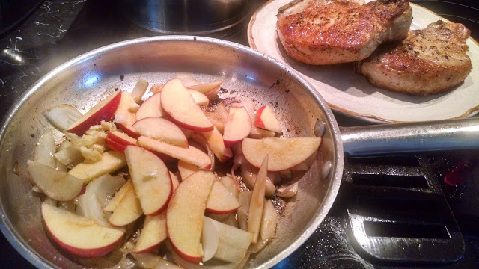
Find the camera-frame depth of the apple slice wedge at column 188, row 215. Approximately 29.2 cm
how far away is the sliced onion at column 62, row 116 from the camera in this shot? Approximately 36.8 cm
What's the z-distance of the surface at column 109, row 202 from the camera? Approximately 31.0 cm
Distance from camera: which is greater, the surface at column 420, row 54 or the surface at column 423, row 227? The surface at column 420, row 54
